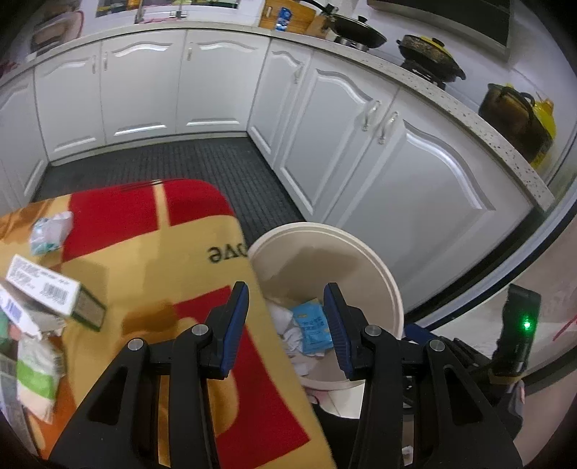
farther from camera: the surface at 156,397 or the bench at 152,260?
The bench at 152,260

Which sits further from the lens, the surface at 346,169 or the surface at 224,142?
The surface at 224,142

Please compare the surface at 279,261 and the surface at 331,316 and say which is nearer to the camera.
The surface at 331,316

